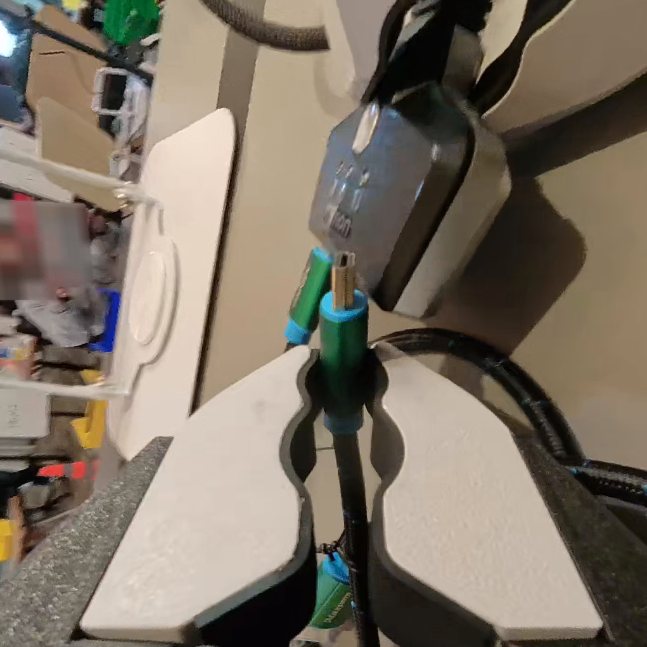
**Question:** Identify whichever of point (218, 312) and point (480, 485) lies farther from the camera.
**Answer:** Point (218, 312)

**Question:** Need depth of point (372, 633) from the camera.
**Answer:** 4.9 inches

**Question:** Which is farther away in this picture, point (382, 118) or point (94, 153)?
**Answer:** Point (94, 153)

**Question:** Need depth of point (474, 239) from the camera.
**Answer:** 4.4 inches

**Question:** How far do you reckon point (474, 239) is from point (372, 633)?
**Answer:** 4.0 inches

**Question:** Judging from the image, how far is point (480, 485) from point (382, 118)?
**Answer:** 3.6 inches

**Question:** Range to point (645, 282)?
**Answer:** 4.3 inches

